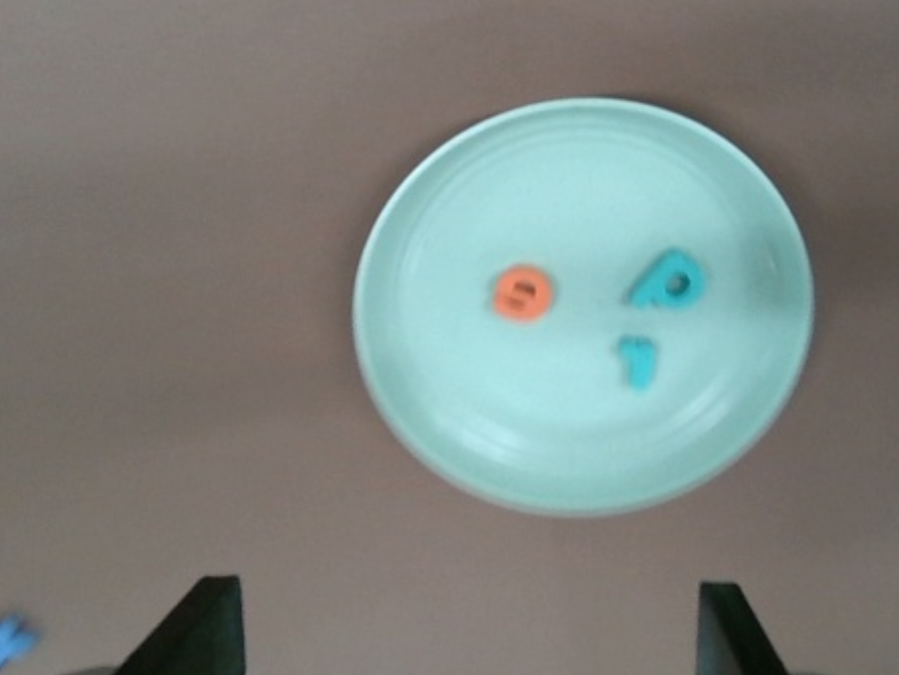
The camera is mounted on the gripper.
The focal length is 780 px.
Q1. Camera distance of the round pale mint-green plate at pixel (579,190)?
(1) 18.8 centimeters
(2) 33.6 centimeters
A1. 2

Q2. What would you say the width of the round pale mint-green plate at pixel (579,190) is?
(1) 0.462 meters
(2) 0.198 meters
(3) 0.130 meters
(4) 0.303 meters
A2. 2

